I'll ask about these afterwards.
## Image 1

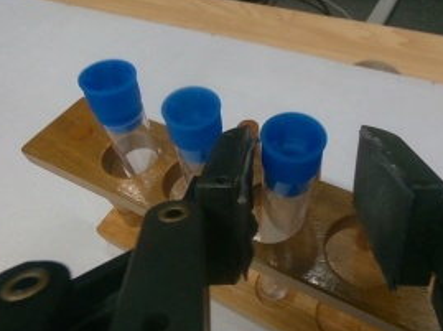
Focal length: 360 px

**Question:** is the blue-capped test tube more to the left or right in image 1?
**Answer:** left

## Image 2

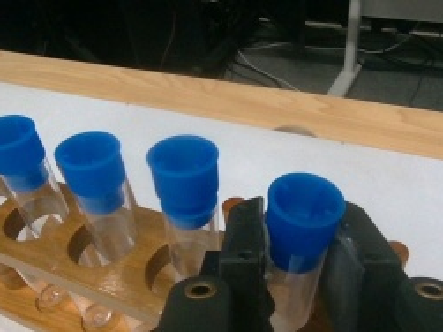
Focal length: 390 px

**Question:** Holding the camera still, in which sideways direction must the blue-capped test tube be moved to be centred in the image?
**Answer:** right

